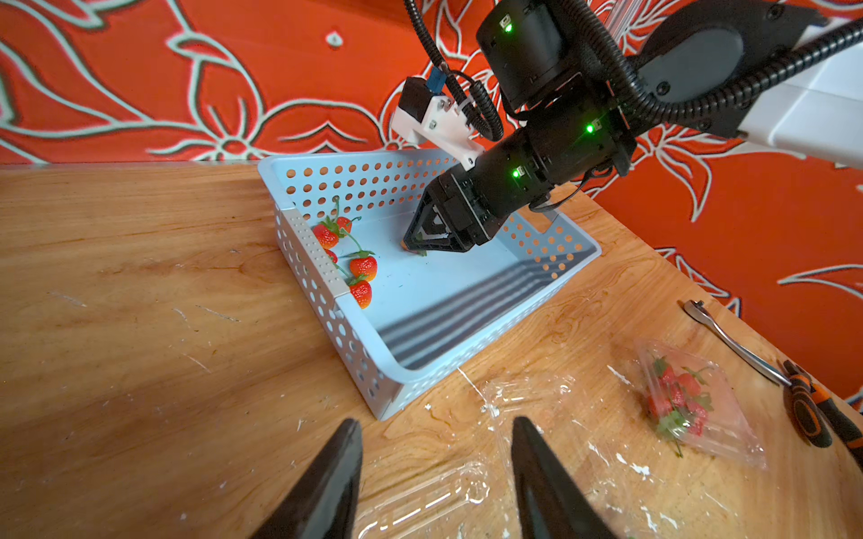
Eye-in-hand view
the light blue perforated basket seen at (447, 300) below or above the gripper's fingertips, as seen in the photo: above
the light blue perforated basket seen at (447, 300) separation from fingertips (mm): 222
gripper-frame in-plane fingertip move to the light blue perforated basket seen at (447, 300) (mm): right 12, down 90
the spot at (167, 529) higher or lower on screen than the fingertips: lower
